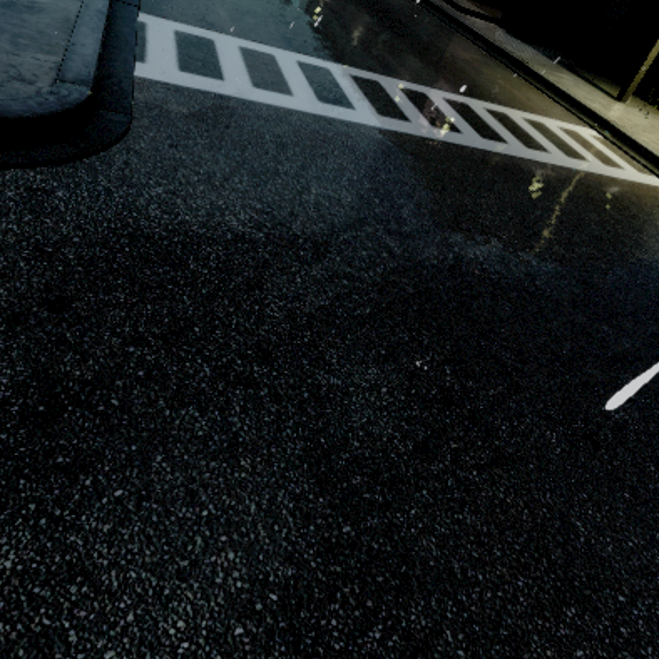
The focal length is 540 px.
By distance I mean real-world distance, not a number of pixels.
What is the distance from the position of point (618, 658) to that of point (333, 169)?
5.25 m

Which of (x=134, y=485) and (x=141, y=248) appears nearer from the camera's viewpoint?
(x=134, y=485)

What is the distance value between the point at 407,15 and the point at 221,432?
1761 centimetres

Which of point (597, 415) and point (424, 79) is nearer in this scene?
point (597, 415)

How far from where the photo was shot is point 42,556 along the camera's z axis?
8.72 ft

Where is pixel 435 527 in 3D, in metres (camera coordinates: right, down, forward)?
(0.64, 1.14, 3.32)

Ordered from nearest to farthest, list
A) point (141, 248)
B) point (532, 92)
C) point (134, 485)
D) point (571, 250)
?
point (134, 485)
point (141, 248)
point (571, 250)
point (532, 92)

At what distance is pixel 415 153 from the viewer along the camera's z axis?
301 inches

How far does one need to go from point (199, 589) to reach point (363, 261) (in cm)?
318

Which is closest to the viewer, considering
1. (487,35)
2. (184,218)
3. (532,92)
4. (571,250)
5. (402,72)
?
(184,218)

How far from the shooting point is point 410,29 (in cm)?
1497

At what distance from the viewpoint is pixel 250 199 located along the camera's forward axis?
534 centimetres

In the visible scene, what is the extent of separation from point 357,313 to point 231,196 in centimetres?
185

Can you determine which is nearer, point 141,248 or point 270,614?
point 270,614

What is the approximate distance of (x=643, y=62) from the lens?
1437 centimetres

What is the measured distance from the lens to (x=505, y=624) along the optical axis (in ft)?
9.94

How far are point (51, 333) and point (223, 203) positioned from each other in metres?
2.18

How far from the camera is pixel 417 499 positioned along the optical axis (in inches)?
135

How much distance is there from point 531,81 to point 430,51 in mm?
3242

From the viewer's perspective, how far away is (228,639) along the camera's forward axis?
263 cm

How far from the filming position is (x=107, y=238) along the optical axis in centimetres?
430

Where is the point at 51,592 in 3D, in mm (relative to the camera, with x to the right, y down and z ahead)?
(-1188, 1106, 2571)

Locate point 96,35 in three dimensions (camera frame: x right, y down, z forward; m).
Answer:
(-2.92, -3.72, 6.50)
